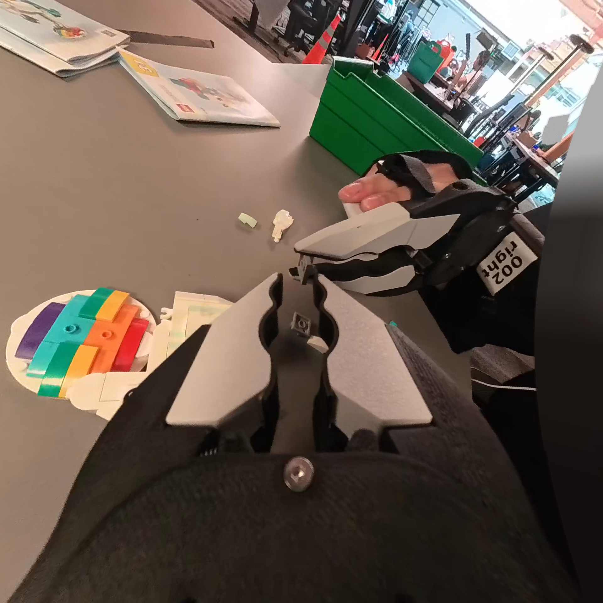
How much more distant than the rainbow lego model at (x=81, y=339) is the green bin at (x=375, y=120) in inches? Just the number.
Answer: 9.3
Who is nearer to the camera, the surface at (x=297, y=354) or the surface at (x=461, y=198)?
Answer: surface at (x=461, y=198)
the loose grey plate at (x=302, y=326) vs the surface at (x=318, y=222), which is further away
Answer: surface at (x=318, y=222)
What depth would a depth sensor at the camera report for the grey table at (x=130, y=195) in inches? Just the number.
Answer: 8.1
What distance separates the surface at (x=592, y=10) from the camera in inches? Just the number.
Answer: 145.2
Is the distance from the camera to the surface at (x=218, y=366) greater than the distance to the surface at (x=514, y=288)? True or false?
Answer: False
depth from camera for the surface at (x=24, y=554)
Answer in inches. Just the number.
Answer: 3.8
